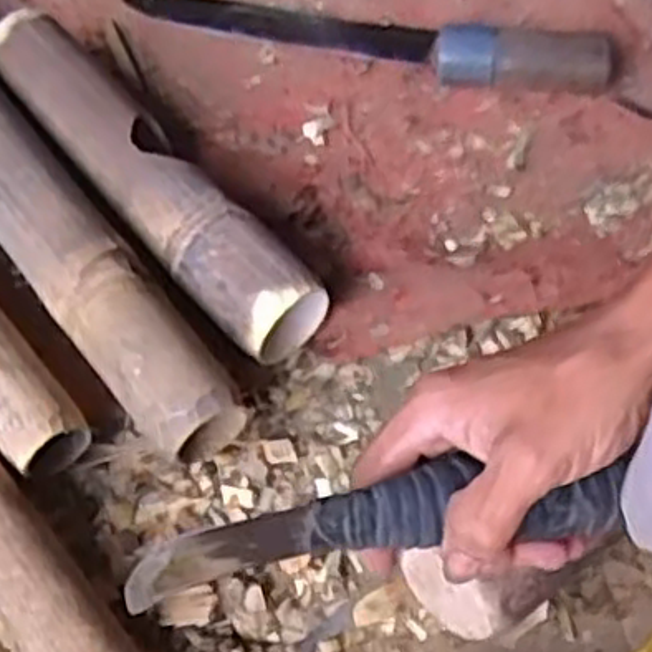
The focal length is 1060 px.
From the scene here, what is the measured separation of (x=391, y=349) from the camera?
2.020 ft

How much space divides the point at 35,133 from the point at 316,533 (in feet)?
1.120

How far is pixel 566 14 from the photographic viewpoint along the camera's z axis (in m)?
0.742

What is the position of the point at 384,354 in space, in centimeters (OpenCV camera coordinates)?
(3.3, 1.7, 61.5)

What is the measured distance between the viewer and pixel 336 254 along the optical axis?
2.112 ft

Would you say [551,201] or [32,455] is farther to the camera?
[551,201]

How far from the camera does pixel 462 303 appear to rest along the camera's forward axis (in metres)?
0.616

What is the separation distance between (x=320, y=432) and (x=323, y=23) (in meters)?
0.293

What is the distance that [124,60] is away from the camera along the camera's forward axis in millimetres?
708

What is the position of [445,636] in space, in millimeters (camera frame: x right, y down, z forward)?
(62, 159, 534)

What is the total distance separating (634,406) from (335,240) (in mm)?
315

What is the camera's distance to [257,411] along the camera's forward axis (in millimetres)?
590

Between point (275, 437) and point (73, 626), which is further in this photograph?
point (275, 437)

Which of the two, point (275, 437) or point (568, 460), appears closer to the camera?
point (568, 460)

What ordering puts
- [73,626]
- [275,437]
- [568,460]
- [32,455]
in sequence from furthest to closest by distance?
[275,437]
[32,455]
[73,626]
[568,460]

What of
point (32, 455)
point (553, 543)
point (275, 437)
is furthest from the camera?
point (275, 437)

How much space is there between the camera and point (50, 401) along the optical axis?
52.0cm

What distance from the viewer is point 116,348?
0.537 meters

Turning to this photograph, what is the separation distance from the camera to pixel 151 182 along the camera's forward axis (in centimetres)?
59.7

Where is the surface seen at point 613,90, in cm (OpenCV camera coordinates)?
(18.3, -14.9, 71.6)

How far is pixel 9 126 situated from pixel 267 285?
0.600 ft

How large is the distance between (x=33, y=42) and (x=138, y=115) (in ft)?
0.283

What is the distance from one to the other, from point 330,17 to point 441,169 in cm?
14.1
